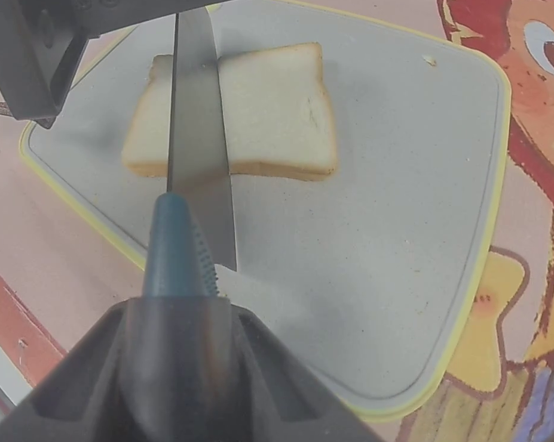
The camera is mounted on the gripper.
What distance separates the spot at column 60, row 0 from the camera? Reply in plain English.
About 6.3 cm from the camera.
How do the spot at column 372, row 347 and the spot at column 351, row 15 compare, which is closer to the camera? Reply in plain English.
It looks like the spot at column 372, row 347 is nearer.
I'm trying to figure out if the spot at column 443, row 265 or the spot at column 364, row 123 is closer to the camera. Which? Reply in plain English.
Going with the spot at column 443, row 265.
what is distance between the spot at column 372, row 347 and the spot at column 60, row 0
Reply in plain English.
Roughly 16.0 cm in a straight line.
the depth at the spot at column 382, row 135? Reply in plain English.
It's about 14.6 cm away.
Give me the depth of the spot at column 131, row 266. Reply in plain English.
About 12.7 cm.
